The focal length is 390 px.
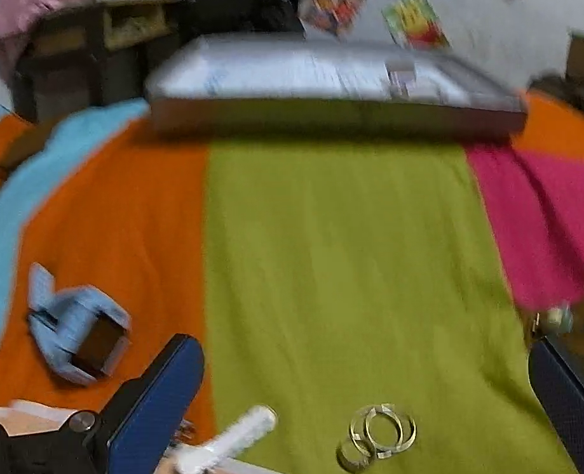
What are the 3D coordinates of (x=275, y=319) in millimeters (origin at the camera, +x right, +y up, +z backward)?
(-10, -48, -226)

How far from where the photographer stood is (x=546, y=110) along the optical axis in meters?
0.417

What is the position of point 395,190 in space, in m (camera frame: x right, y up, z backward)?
(0.079, 0.036, -0.291)

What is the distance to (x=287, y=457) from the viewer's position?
0.569ft

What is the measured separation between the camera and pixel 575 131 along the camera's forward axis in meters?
0.377

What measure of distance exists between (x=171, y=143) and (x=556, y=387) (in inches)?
12.42

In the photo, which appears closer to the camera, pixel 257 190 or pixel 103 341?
pixel 103 341

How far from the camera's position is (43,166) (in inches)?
16.18

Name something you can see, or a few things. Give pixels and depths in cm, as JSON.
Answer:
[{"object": "white hair clip", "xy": [226, 445], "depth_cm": 16.9}, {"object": "small open light-blue box", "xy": [80, 337], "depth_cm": 18.7}]

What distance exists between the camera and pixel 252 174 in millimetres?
291

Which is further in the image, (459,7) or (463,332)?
(459,7)

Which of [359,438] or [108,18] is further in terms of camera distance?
[108,18]

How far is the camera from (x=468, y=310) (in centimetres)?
24.6

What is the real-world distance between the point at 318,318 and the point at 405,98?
18.8 centimetres

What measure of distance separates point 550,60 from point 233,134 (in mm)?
2518

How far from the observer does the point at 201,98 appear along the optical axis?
29.0 cm

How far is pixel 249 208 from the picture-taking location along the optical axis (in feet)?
0.890

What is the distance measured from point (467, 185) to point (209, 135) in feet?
0.718
